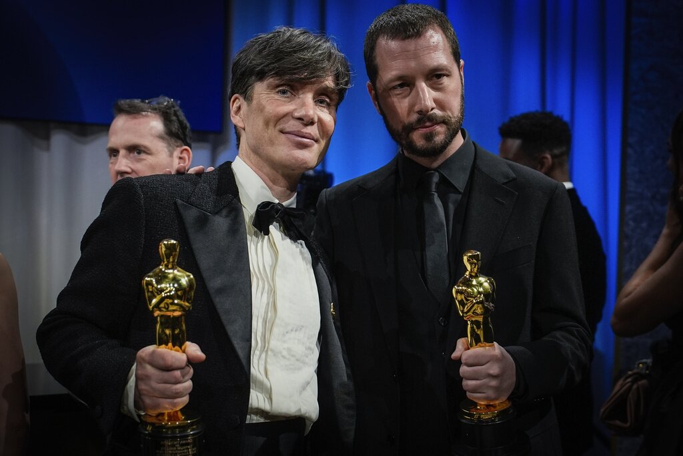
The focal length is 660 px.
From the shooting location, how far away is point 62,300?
1510mm

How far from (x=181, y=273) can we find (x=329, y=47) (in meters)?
0.85

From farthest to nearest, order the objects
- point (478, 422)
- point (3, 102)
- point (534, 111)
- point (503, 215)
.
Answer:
point (534, 111)
point (3, 102)
point (503, 215)
point (478, 422)

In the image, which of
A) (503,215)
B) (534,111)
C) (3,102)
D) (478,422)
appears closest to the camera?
(478,422)

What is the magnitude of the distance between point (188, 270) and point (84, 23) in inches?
88.5

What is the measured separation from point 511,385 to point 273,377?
560mm

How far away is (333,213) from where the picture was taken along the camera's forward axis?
6.91ft

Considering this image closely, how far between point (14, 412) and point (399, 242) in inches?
43.3

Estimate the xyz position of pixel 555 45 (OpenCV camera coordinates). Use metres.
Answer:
(1.41, -1.20, 4.35)

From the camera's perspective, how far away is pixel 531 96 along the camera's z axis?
14.1 feet

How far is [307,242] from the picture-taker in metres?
1.82

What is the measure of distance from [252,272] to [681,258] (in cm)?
141

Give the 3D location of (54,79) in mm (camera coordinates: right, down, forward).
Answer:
(-1420, -735, 3266)

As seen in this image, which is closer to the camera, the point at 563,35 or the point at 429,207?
the point at 429,207

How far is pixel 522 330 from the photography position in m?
1.79

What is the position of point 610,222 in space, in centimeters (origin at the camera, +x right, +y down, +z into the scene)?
(184, -4, 452)

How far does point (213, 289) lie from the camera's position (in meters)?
1.56

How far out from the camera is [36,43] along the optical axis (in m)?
3.23

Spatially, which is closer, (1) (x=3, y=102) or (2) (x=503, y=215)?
(2) (x=503, y=215)

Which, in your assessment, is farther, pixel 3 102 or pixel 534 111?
pixel 534 111

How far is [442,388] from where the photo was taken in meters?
1.81

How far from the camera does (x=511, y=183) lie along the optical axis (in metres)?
1.95

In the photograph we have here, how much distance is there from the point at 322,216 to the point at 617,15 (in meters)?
3.27
